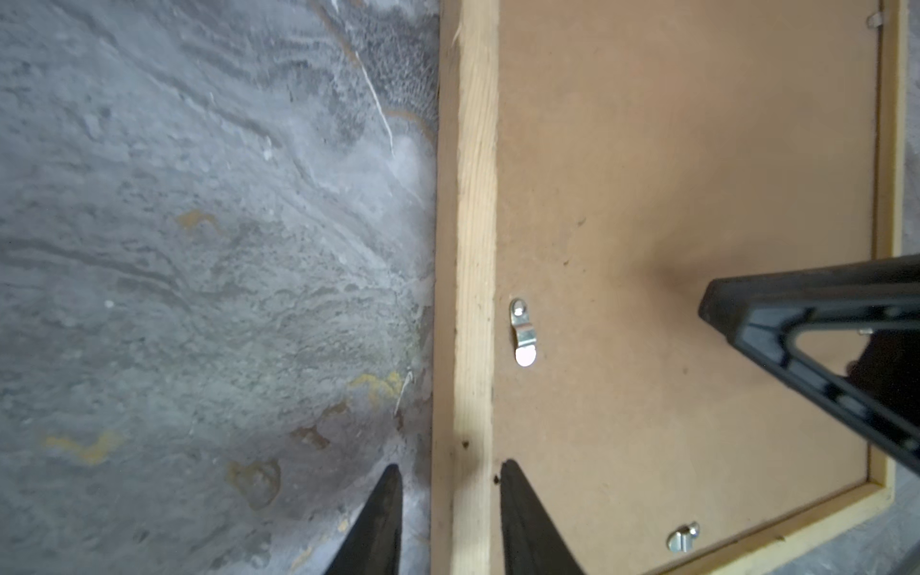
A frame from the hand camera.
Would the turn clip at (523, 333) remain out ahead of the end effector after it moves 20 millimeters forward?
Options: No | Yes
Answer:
Yes
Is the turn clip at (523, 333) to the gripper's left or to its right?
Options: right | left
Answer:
right
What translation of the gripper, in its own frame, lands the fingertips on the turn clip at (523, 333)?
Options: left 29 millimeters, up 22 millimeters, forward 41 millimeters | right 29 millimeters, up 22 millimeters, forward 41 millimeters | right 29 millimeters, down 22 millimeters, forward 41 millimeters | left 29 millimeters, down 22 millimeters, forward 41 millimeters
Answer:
right 29 millimeters, up 22 millimeters, forward 41 millimeters
